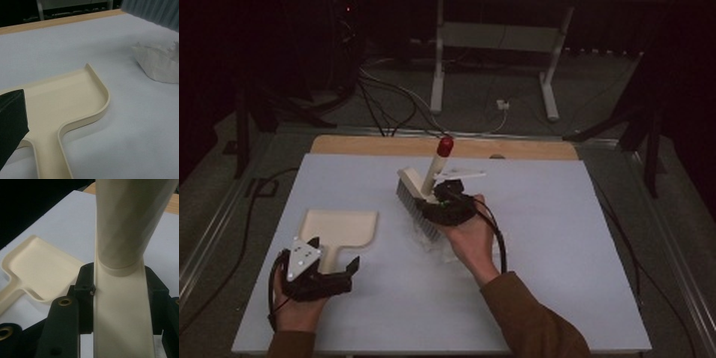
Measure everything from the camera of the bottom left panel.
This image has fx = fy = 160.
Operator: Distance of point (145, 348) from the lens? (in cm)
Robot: About 6.7 cm
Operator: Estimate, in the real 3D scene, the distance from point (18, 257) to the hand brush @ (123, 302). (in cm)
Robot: About 33.2 cm
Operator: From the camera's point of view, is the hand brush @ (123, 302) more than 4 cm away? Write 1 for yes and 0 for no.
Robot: 1
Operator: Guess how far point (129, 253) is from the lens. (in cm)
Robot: About 7.1 cm
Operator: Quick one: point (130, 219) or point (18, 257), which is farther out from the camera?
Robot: Point (18, 257)
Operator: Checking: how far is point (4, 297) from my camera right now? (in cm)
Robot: About 28.4 cm
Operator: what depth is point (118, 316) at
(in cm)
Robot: About 7.5 cm
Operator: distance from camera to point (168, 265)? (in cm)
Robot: About 25.5 cm
